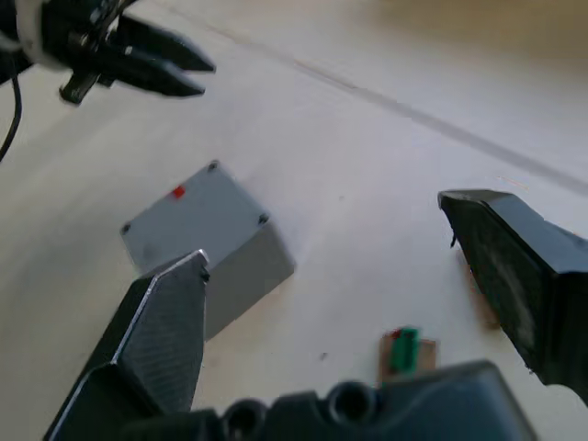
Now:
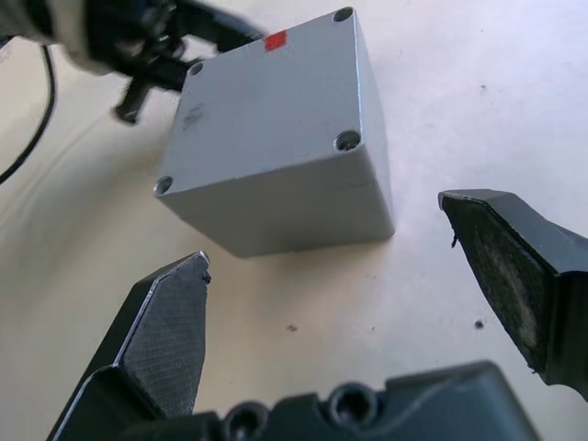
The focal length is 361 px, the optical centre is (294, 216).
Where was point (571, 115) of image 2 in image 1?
[364, 196]
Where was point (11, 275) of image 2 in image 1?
out of view
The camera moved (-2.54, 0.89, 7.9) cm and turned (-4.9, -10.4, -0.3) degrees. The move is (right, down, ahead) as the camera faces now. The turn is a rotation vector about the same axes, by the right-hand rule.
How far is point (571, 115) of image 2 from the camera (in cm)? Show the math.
Same point in image 1: (364, 196)
Lens distortion: small
Corrected for the turn = (364, 196) rotated by (4.9, 10.4, 0.3) degrees = (436, 163)
Shift in x = 436 - 571 = -135 px
Pixels from centre = 436 - 294 = 142 px
Depth = (focal length * move right - pixels from centre * move ahead) / shift = (361 * (-2.54) - 142 * 7.9) / (-135) = (-916.94 - 1121.8) / (-135) = -2038.74 / (-135) = 15.1 cm
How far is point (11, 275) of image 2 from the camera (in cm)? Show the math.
Same point in image 1: out of view, so can't triangulate
Depth ~ 23.5 cm
